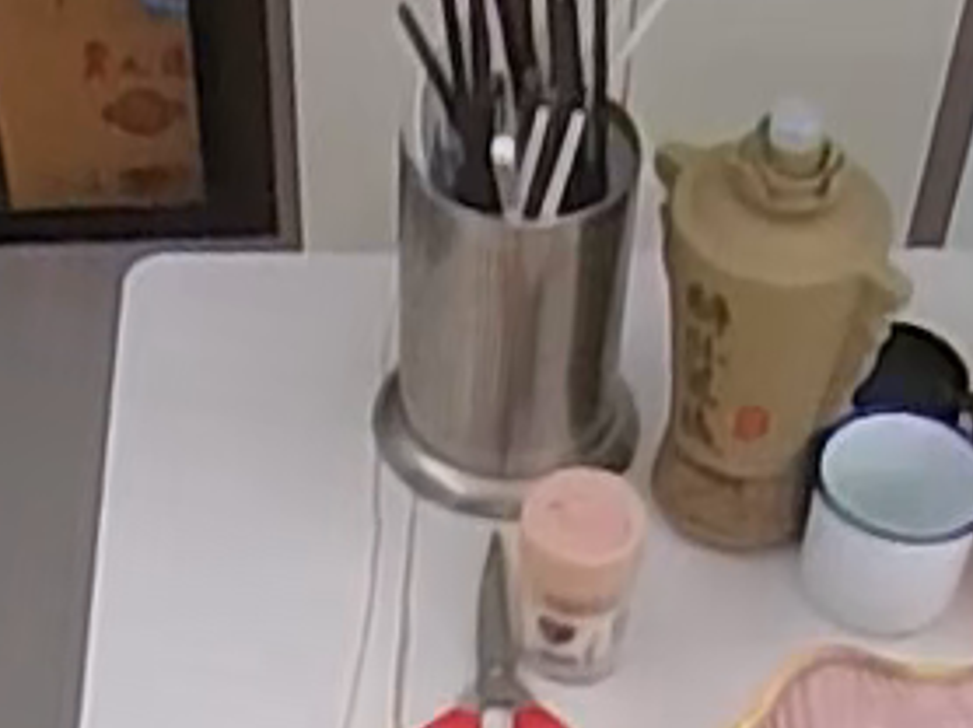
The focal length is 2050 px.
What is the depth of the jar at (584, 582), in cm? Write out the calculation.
Edges: (570, 468), (591, 684)
Real size ~ 8.4 cm
Apparent size = sqrt((591 - 570)**2 + (684 - 468)**2) = 217 px
Depth = focal length * real size / apparent size = 2050 * 8.4 / 217 = 79.4 cm
